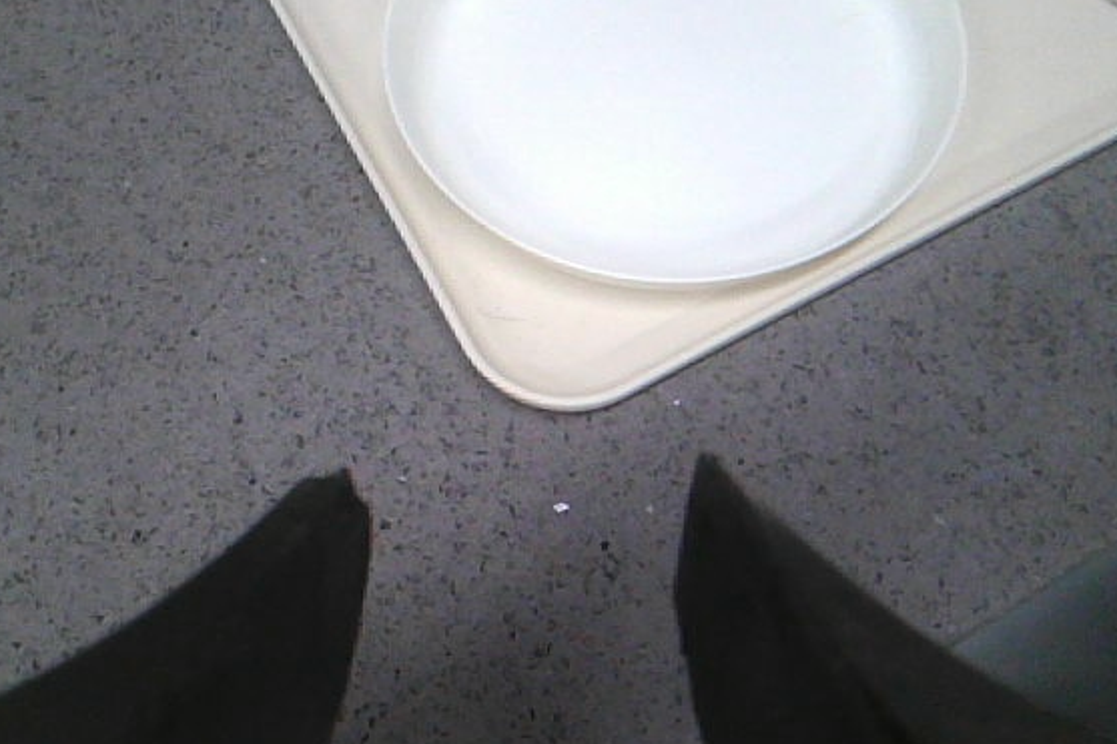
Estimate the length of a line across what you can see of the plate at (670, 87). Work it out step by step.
Real size ≈ 18.1 cm
Edges: (386, 86), (963, 86)
Size in the image = 963 - 386 = 577 px
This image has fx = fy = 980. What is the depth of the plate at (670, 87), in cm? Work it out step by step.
Depth = focal length × real size / size in the image = 980 × 18.1 / 577 = 30.7 cm
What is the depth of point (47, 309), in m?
0.31
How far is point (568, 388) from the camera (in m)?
0.28
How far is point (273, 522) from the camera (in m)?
0.11
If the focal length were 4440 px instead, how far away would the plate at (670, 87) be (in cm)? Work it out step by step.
Depth = focal length × real size / size in the image = 4440 × 18.1 / 577 = 139.3 cm
